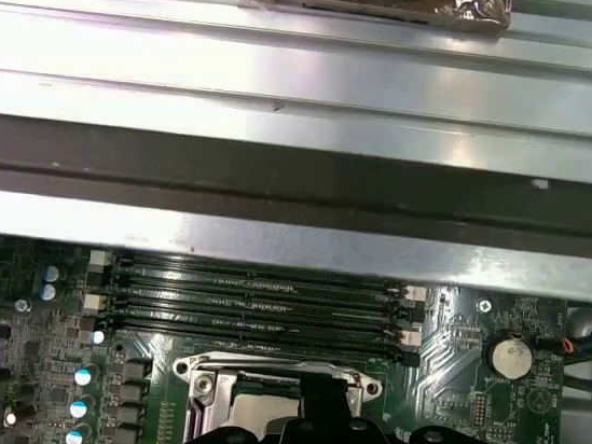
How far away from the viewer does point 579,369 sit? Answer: approximately 22.7 cm
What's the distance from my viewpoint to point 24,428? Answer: approximately 20.2 cm
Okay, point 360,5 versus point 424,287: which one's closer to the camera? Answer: point 424,287
